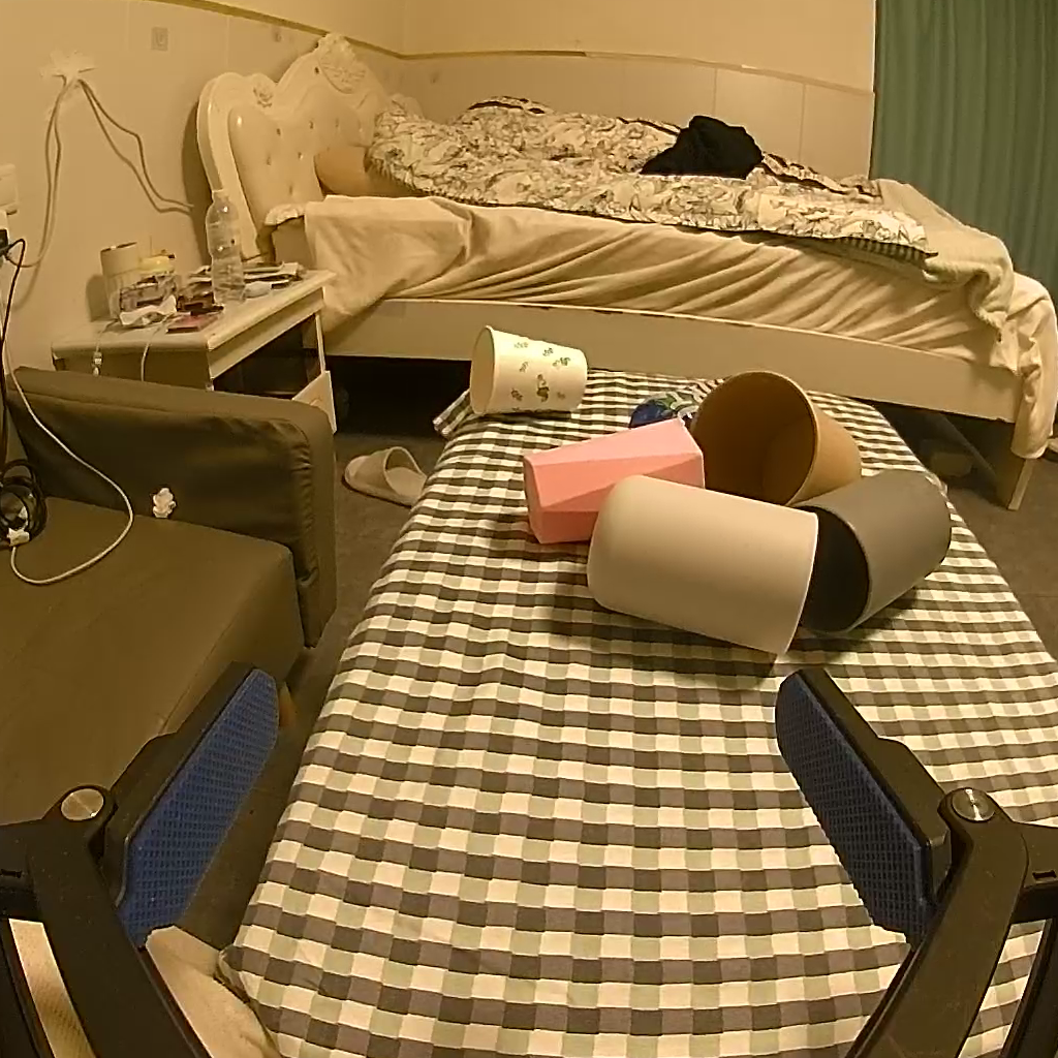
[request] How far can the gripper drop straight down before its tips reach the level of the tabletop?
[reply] 4.8 inches
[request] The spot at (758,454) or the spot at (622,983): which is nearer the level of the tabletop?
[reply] The spot at (622,983)
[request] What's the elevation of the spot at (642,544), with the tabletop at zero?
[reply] 2.0 inches
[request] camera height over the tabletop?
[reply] 8.7 inches
